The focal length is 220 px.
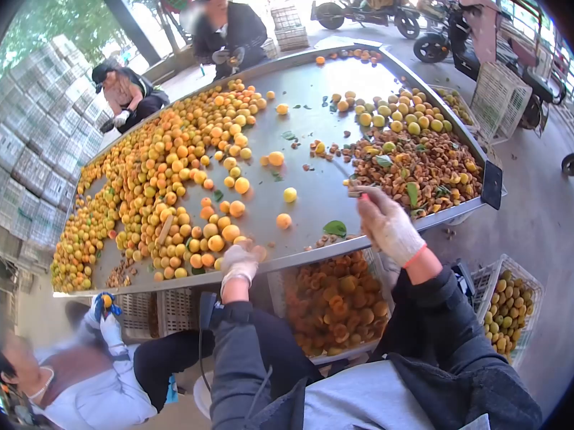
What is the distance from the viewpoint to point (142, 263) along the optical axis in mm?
635

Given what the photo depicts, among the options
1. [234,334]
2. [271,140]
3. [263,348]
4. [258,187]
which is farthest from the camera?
[271,140]

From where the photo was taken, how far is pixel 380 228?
0.983 ft

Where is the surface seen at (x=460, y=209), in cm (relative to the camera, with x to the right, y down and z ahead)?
(49.4, -1.6, 48.4)

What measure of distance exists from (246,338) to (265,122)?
2.530ft

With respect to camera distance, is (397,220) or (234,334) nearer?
(397,220)

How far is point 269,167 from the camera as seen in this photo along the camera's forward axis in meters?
0.72

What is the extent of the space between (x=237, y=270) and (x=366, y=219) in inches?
10.18

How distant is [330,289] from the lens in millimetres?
688

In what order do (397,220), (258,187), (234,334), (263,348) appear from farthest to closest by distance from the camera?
(258,187)
(263,348)
(234,334)
(397,220)

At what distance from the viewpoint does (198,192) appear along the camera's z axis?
75.3cm

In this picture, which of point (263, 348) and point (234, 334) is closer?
point (234, 334)

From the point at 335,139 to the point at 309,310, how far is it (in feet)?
1.87

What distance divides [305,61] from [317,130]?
672 millimetres

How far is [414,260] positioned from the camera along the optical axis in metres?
0.27

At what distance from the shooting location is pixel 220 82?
1.04m

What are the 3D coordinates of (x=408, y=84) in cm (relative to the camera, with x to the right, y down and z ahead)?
(56.1, -59.4, 76.5)

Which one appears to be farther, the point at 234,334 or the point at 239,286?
the point at 239,286

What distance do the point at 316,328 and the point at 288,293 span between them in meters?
0.16

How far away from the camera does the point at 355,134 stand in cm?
70.3

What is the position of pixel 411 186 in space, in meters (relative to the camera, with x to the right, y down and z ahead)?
(0.315, -0.072, 0.490)

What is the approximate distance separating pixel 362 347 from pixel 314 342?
0.16 m

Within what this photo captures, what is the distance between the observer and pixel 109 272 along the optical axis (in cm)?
68.0
